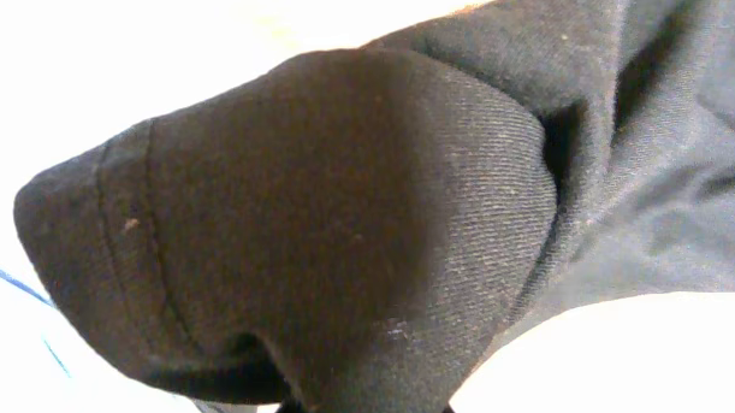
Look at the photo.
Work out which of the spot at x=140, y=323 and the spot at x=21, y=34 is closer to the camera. spot at x=140, y=323
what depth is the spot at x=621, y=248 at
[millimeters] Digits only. 225
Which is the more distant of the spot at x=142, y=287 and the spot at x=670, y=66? spot at x=670, y=66
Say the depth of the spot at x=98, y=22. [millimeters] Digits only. 160
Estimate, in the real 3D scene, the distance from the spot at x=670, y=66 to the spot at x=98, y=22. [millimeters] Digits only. 255
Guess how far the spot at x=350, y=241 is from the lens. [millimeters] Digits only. 86
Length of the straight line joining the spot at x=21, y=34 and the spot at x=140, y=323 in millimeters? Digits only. 148
